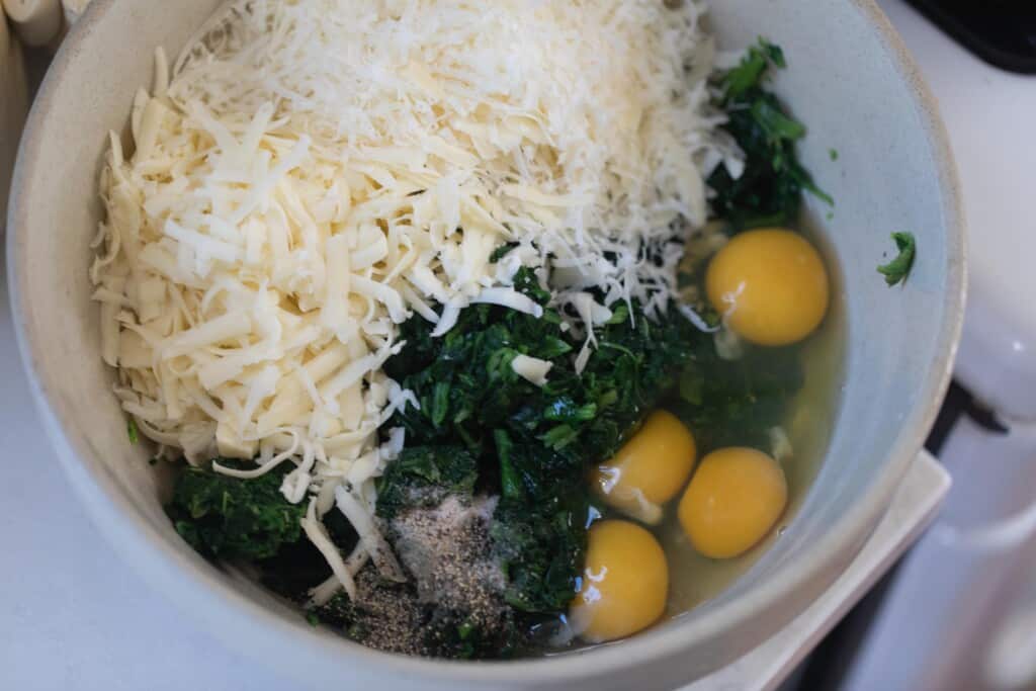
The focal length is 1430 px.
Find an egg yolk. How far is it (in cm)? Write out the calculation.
Pixel: (769, 286)
Edges: (715, 256), (823, 318)
Size in pixels = √((823 − 715)² + (318 − 256)²) = 125 px
Actual size ≈ 3.9 cm
Distance = focal length × actual size / size in pixels = 1430 × 3.9 / 125 = 44.6 cm
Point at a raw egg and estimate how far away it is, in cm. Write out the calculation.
Pixel: (619, 582)
Edges: (603, 641), (635, 524)
Size in pixels = √((635 − 603)² + (641 − 524)²) = 121 px
Actual size ≈ 3.5 cm
Distance = focal length × actual size / size in pixels = 1430 × 3.5 / 121 = 41.4 cm
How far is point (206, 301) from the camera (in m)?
0.390
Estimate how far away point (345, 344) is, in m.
0.401
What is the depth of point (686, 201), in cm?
45.0
